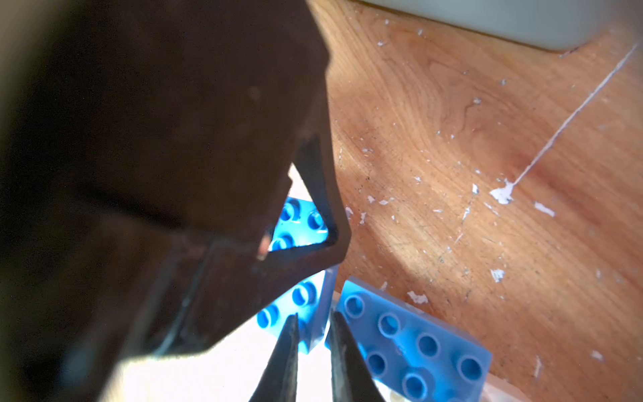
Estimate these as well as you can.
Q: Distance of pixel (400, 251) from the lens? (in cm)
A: About 14.5 centimetres.
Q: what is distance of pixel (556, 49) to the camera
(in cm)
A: About 14.1 centimetres.
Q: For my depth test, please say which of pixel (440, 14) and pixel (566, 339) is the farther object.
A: Pixel (440, 14).
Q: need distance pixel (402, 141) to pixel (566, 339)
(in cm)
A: About 13.3 centimetres.
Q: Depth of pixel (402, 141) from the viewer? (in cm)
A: About 15.9 centimetres.
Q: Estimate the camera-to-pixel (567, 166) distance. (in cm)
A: About 13.1 centimetres.
